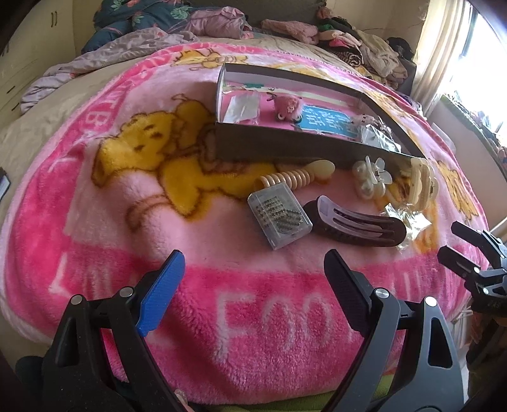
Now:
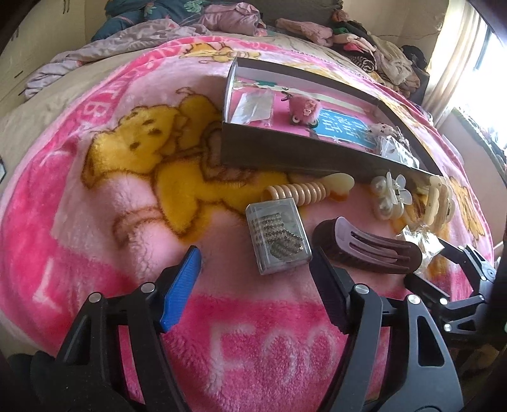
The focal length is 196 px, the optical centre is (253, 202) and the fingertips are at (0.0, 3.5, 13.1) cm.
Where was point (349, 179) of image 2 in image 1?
[330, 165]
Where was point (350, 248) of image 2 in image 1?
[335, 223]
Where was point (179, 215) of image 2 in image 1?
[184, 201]
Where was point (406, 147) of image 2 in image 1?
[387, 134]
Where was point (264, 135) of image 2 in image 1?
[253, 132]
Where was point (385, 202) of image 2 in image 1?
[366, 184]
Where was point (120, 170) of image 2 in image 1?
[129, 168]
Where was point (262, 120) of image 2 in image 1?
[250, 119]
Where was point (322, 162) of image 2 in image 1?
[306, 152]
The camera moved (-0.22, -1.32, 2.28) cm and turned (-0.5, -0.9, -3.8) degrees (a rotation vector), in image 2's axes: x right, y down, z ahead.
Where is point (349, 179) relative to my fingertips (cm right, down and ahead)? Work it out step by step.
In image 1: (330, 165)
Lens distortion: too large to triangulate
Depth by eye ~ 14.5 cm
Right of the camera ~ 7.9 cm
Down from the camera ~ -1.8 cm
Offset = (right, down, depth) - fingertips = (7.9, -1.8, 14.5) - (0.0, 3.5, 13.1) = (7.9, -5.3, 1.4) cm
Between the fingers? no
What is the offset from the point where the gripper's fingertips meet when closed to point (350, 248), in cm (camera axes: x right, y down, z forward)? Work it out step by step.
In image 1: (335, 223)
Lens distortion: too large to triangulate
Depth by eye ~ 12.6 cm
Right of the camera ~ 7.1 cm
Down from the camera ~ 3.4 cm
Offset = (right, down, depth) - fingertips = (7.1, 3.4, 12.6) - (0.0, 3.5, 13.1) = (7.1, -0.1, -0.5) cm
Between the fingers? no
